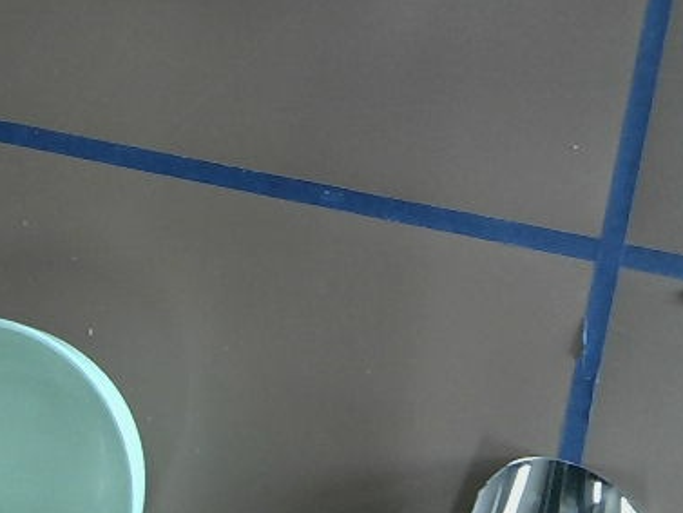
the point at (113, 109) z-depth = 14.9 inches
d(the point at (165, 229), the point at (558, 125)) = 7.0 inches
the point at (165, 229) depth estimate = 14.7 inches
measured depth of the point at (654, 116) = 13.9 inches
